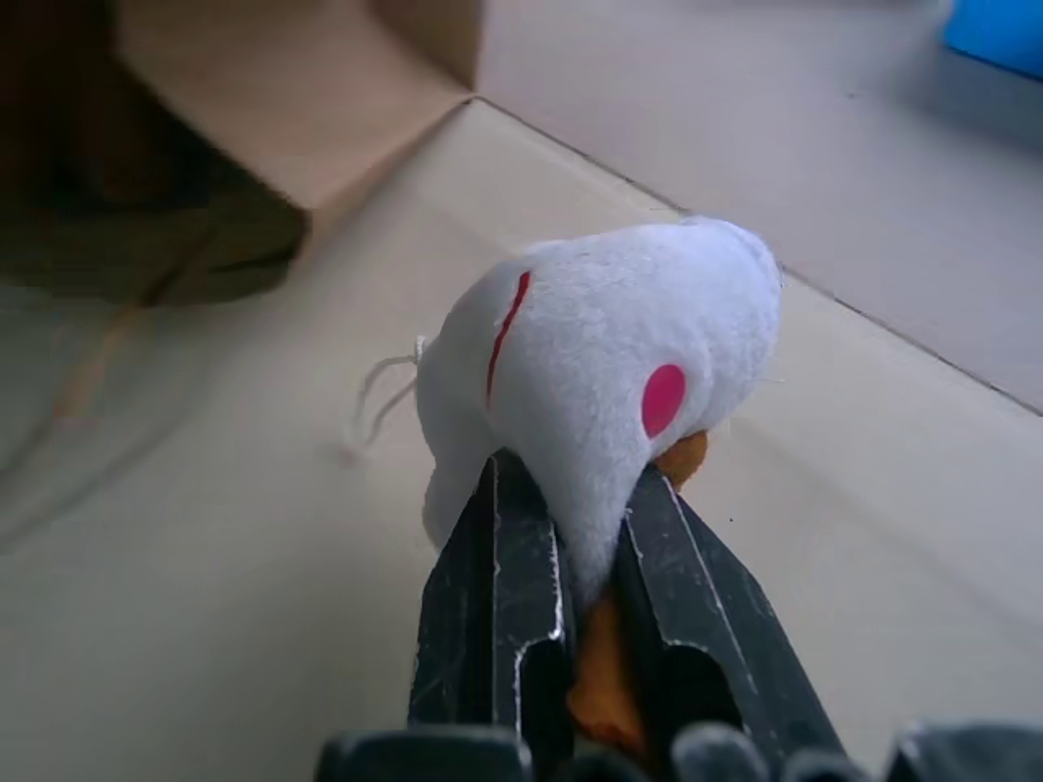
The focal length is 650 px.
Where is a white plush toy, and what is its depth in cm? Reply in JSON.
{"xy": [598, 349], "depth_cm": 7.4}
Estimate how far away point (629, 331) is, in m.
0.077
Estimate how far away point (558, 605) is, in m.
0.060
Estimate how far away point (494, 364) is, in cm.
7.9
